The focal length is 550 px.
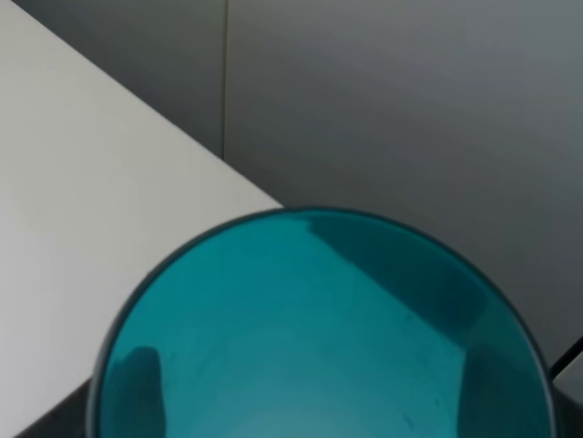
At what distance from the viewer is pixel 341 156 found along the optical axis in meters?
0.478

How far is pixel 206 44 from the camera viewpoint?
0.500 meters

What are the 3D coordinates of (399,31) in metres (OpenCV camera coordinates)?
(0.071, -0.126, 0.374)

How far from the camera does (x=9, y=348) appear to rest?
262mm

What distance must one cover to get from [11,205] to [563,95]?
0.323 meters

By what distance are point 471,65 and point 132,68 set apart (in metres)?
0.379

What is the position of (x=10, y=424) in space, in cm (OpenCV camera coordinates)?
(-12.4, 9.0, 24.5)

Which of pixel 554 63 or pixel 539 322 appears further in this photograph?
pixel 539 322

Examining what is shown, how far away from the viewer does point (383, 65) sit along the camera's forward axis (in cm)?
39.7

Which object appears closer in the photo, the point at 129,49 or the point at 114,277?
the point at 114,277

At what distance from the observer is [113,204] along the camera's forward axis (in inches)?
12.49

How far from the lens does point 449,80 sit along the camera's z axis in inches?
14.67

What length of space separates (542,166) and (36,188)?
313mm

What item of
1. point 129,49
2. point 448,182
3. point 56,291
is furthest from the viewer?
point 129,49

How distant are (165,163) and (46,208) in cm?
7.1

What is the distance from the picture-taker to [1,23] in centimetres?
40.0

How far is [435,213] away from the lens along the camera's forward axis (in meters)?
0.451

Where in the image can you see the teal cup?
[319,338]
